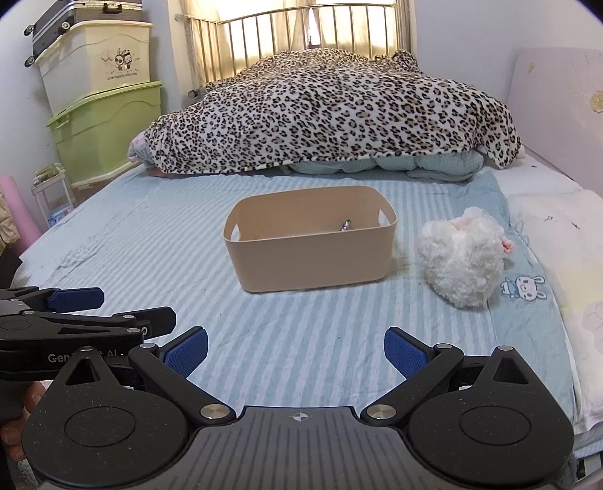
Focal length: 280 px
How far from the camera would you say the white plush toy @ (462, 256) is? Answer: 39.0 cm or so.
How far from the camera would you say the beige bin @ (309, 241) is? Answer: 41.6 cm or so.
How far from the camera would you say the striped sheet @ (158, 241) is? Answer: 65.8 cm or so.
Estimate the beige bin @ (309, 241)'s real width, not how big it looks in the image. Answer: Around 26.6 cm, I'd say.
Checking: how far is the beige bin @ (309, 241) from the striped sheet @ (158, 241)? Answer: Approximately 45.0 cm.
